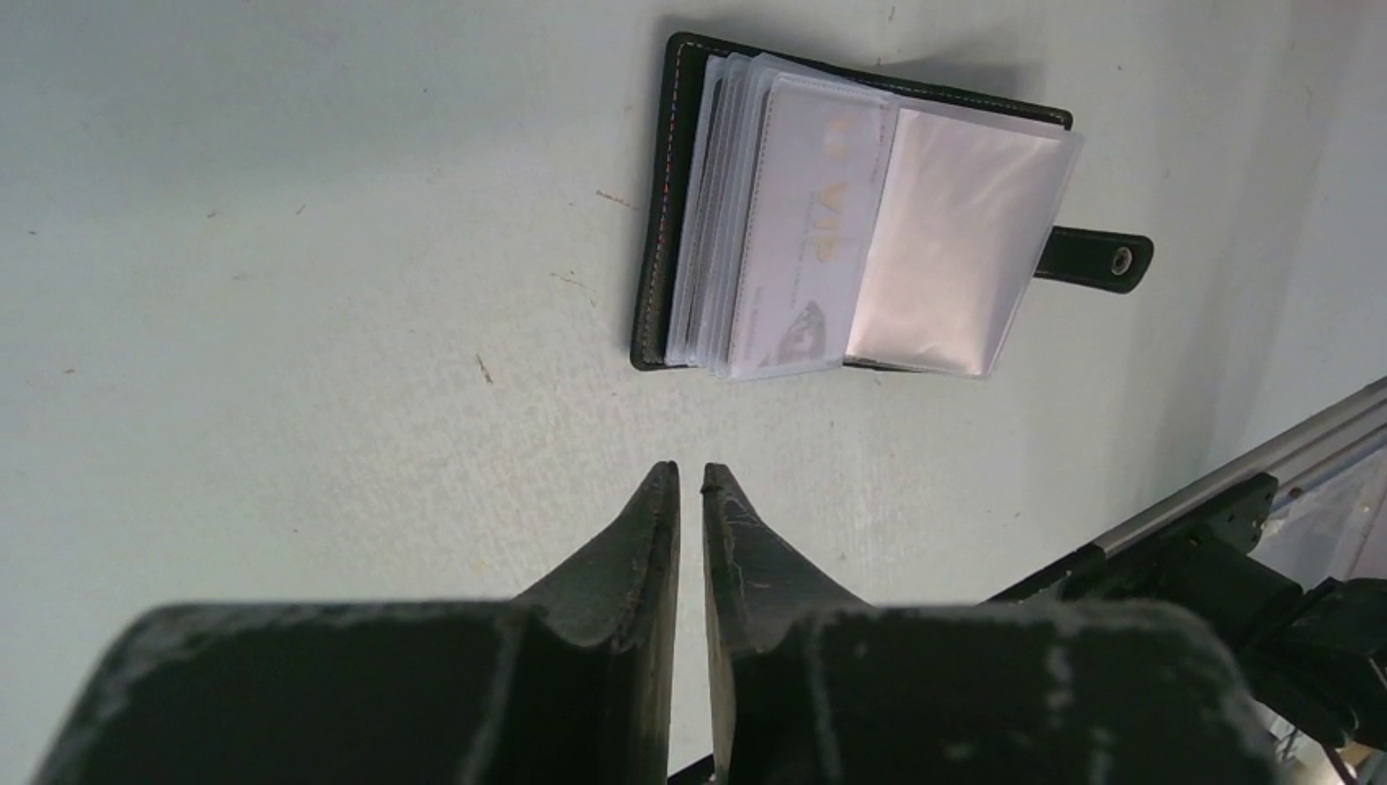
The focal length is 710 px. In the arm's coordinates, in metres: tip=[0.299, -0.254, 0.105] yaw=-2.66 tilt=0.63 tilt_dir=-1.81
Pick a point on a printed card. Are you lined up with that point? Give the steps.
Printed card: pixel (802, 246)
Going straight down, the gripper lands at: (562, 342)
Gap right in the image ≈ 0.076 m
Gap up in the image ≈ 0.028 m
Image right, in the arm's axes = (cos(yaw), sin(yaw)) = (cos(-2.66), sin(-2.66)) = (-0.886, -0.463)
Image up, in the arm's axes = (-sin(yaw), cos(yaw)) = (0.463, -0.886)
Move = gap right · image right + gap up · image up = 0.076 · (-0.886, -0.463) + 0.028 · (0.463, -0.886) = (-0.054, -0.060) m
New position = tip + move = (0.299, -0.254) + (-0.054, -0.060) = (0.245, -0.314) m
Distance to move = √((-0.054)² + (-0.060)²) = 0.081 m
Lined up (within 0.02 m)? 0.081 ≥ 0.02, so no
